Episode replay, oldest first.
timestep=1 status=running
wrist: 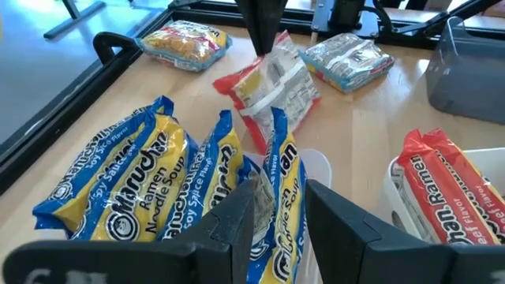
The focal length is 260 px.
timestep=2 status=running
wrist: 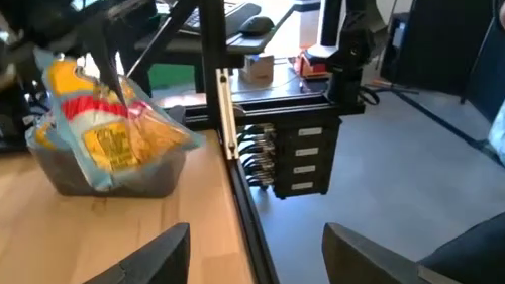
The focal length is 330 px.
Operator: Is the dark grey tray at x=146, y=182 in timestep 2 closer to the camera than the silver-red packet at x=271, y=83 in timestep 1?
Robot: no
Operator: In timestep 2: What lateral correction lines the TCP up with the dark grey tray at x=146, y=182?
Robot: 0.117 metres to the left
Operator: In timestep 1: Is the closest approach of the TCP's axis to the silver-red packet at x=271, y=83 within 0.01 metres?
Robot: no
